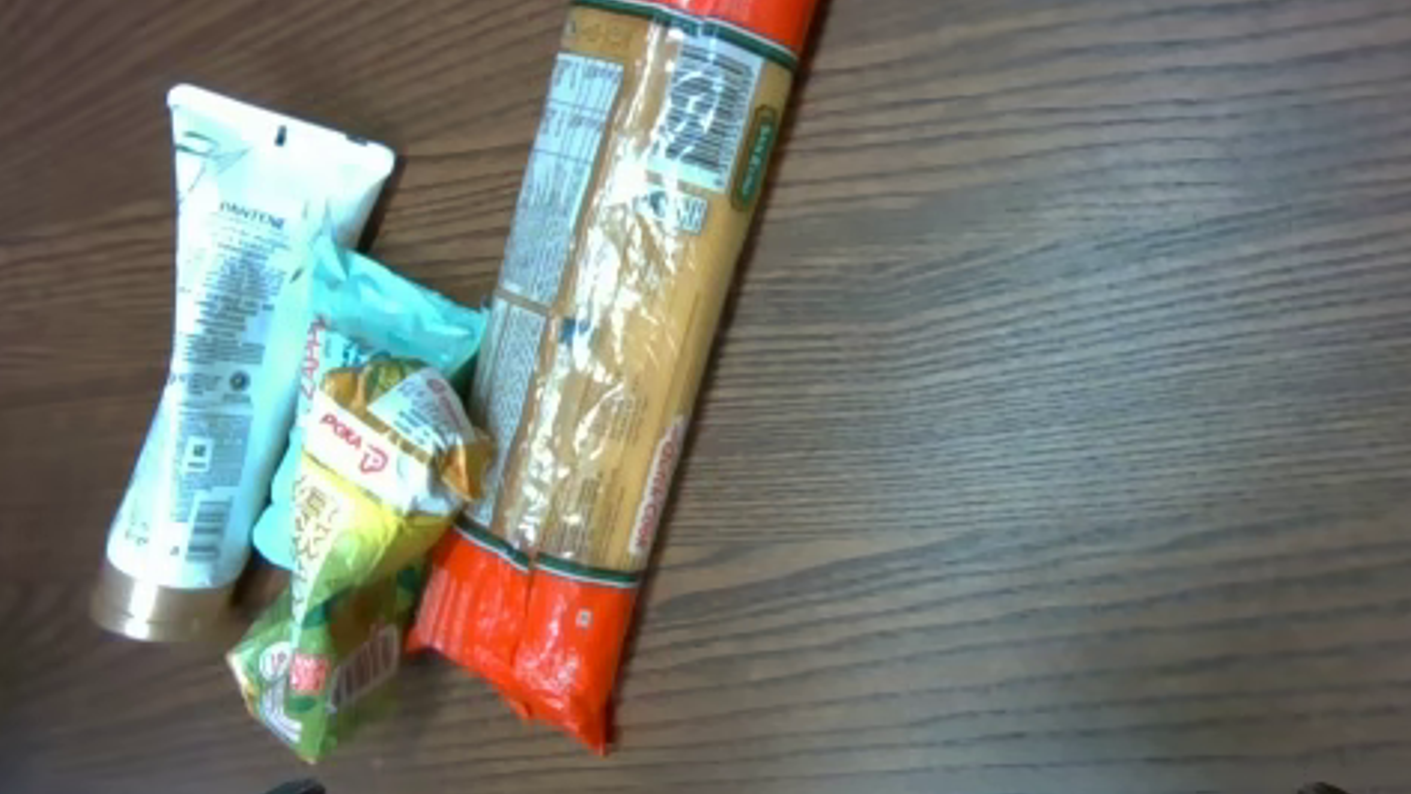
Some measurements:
Prompt: Making a two-panel strip of the tube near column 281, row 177 and the barcode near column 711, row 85 arranged as they are in the photo, which panel goes on the left, the tube or the barcode?
Response: The tube

Prompt: If a robot misplaced the barcode onto the tube's location, which direction in the image fixes it, left or right?
Response: Right

